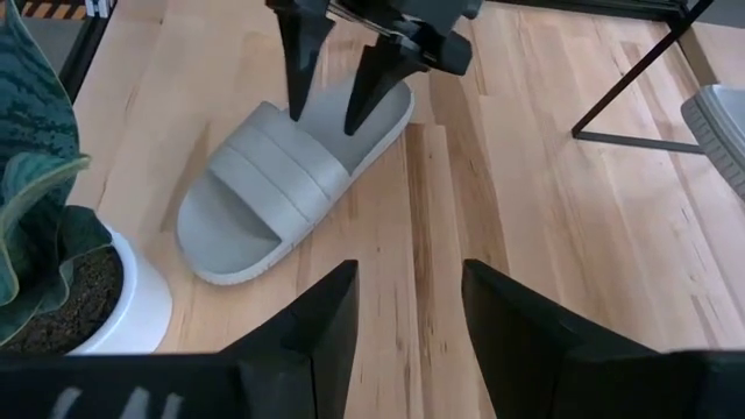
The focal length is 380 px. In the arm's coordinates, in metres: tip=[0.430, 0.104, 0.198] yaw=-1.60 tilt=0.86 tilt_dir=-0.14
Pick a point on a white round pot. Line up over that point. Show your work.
White round pot: at (100, 309)
Spot straight below the gripper: (362, 362)
Error right in the image ≈ -0.156 m
Error up in the image ≈ 0.016 m
Image right, in the arm's axes = (cos(yaw), sin(yaw)) = (cos(-1.60), sin(-1.60)) = (-0.029, -1.000)
Image up, in the arm's axes = (-sin(yaw), cos(yaw)) = (1.000, -0.029)
Move = error right × image right + error up × image up = -0.156 × (-0.029, -1.000) + 0.016 × (1.000, -0.029) = (0.021, 0.156) m
New position = tip + move = (0.430, 0.104) + (0.021, 0.156) = (0.451, 0.260) m
Length of the move = √(0.021² + 0.156²) = 0.157 m
Already lined up (within 0.02 m)? 0.157 ≥ 0.02, so no
